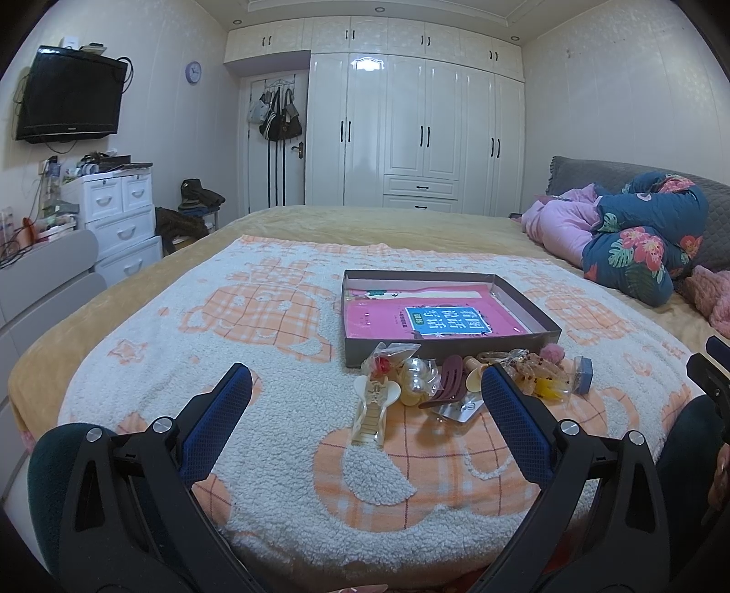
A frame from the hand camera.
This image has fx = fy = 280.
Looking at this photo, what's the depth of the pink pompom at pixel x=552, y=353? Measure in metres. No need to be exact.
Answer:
~0.29m
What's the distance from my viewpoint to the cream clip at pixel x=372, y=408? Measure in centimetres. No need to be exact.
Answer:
~22cm
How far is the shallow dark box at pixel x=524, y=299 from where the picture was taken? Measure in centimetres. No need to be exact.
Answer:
~42cm
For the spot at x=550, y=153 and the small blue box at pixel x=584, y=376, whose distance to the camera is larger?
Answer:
the spot at x=550, y=153
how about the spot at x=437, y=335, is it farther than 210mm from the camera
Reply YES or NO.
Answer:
YES
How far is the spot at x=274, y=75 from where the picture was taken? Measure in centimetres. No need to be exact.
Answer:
~255cm
